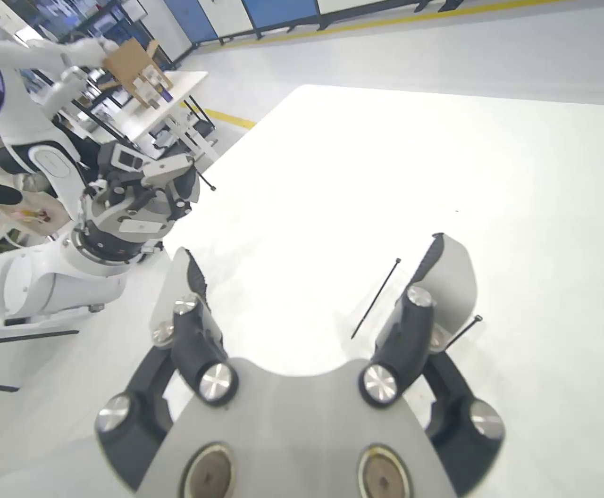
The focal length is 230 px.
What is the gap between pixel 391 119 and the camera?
0.407 metres

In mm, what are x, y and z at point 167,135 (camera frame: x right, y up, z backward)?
(-1742, 1309, -2631)

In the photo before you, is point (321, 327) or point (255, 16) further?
point (255, 16)

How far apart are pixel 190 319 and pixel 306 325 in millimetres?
226

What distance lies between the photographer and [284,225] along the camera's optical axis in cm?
38.2

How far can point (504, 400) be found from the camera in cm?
18.8

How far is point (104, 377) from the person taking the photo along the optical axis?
1.363 meters

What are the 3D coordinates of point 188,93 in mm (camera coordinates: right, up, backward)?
(-682, 845, -1211)

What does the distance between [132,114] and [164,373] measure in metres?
2.040

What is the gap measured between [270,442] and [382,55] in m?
2.257

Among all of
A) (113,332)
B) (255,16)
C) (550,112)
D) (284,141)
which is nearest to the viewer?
(550,112)

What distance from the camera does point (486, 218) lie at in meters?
0.262

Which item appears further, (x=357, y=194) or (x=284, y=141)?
(x=284, y=141)

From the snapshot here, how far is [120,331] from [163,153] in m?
2.038

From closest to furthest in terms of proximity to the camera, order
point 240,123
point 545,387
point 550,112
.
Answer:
point 545,387 → point 550,112 → point 240,123

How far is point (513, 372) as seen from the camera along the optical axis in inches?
7.64

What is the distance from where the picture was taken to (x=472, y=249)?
0.253 m

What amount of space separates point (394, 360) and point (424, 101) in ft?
1.588

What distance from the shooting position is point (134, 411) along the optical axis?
0.062 m

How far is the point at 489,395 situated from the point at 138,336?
1872 mm

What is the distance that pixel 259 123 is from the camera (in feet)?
2.002

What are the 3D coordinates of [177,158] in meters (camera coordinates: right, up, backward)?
(-0.136, 0.086, -0.221)

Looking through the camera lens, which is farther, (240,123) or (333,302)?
(240,123)
